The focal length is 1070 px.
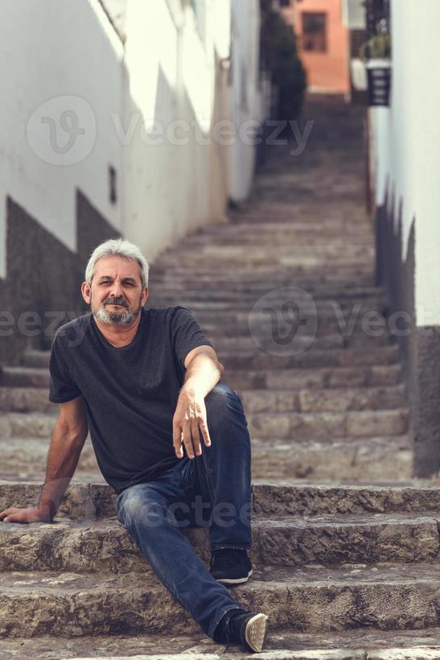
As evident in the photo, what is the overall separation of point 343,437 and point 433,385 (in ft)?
3.35

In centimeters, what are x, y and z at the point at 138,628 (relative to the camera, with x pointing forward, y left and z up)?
(320, 24, -89)

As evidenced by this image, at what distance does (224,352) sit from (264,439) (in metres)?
1.25

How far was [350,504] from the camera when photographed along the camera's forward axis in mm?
3839

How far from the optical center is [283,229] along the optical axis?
40.7 ft

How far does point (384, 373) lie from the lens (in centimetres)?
662

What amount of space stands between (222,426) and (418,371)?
2060 millimetres

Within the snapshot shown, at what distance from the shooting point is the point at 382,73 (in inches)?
297

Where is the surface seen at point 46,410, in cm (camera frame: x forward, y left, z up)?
(628, 102, -47)

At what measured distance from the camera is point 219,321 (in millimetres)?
7875

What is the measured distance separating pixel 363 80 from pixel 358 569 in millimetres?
7898

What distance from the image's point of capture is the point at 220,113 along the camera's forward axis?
16557 millimetres

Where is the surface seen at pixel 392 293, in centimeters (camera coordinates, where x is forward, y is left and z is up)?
(762, -122, 26)

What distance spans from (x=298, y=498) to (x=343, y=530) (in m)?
0.30

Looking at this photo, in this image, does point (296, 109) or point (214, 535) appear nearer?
point (214, 535)

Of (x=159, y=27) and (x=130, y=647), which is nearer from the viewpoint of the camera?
(x=130, y=647)

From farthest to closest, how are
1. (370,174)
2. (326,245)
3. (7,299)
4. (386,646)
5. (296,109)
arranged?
(296,109) → (370,174) → (326,245) → (7,299) → (386,646)

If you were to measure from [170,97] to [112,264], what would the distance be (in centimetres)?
913

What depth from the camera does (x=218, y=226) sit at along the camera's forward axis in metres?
14.4

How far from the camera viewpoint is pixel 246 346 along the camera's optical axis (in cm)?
722

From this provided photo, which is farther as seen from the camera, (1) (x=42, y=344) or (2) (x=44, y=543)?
(1) (x=42, y=344)

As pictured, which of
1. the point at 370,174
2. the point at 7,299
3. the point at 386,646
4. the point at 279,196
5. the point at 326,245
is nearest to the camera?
the point at 386,646

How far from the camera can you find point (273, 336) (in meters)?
7.41
